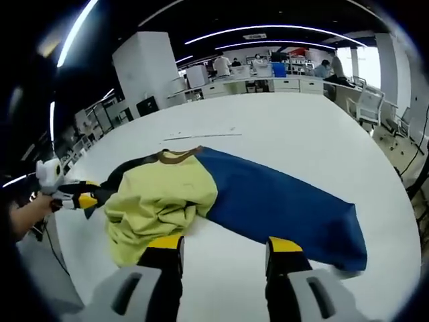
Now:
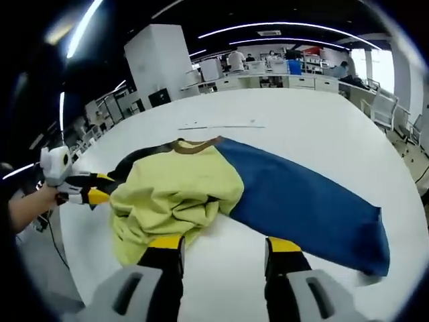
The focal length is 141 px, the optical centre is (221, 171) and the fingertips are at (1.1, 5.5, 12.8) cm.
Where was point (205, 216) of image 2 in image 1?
[184, 218]
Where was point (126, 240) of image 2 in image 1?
[120, 243]
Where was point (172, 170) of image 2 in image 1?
[158, 179]
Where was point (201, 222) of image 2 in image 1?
[182, 224]
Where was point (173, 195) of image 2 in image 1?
[157, 201]
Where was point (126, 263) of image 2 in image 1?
[121, 263]
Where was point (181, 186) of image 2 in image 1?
[164, 193]
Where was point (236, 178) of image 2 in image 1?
[212, 184]
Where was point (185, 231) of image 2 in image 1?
[169, 231]
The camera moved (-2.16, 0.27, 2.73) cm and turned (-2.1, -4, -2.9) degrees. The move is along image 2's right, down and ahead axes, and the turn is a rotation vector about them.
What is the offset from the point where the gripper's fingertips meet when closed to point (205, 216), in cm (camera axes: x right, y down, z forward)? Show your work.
Match in image 1: (184, 218)
Lens distortion: too large to triangulate
Depth ~ 16.5 cm
Right of the camera ~ -2.0 cm
Down from the camera ~ 5.4 cm
From the fingertips = (right, down, depth) - fingertips = (-2.0, 5.4, 16.5) - (1.1, 5.5, 12.8) = (-3.1, -0.1, 3.7) cm
Between the fingers? no
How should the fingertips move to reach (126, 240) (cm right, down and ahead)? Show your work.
Match in image 1: (120, 243)
Lens distortion: too large to triangulate
Depth ~ 15.8 cm
Right of the camera ~ -14.4 cm
Down from the camera ~ 10.3 cm
From the fingertips = (right, down, depth) - fingertips = (-14.4, 10.3, 15.8) - (1.1, 5.5, 12.8) = (-15.5, 4.8, 3.0) cm
Between the fingers? no
